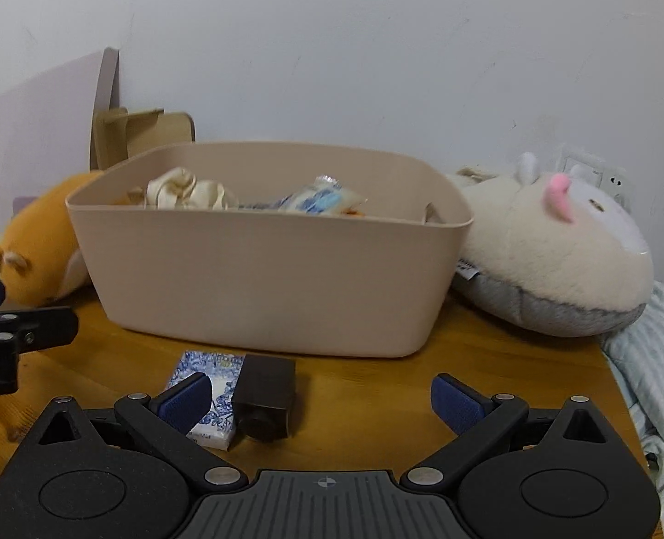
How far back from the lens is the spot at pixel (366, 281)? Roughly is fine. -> 20 centimetres
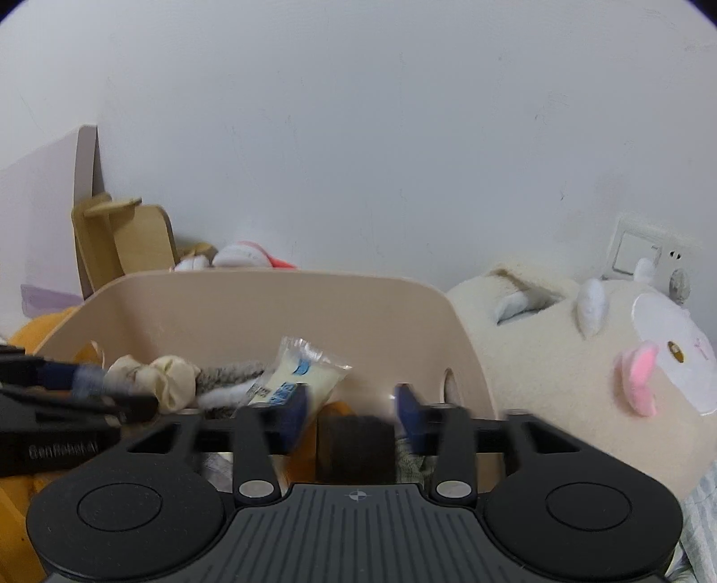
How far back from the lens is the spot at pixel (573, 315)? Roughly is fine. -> 20 centimetres
